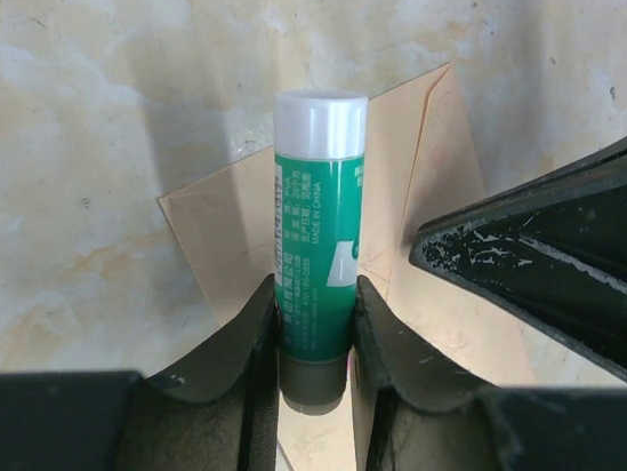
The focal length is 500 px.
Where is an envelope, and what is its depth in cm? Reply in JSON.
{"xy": [421, 175], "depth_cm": 17.5}
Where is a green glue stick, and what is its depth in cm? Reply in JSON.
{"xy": [321, 116], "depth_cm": 9.5}
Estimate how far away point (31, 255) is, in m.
0.121
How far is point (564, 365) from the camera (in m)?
0.234
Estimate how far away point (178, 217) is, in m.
0.137
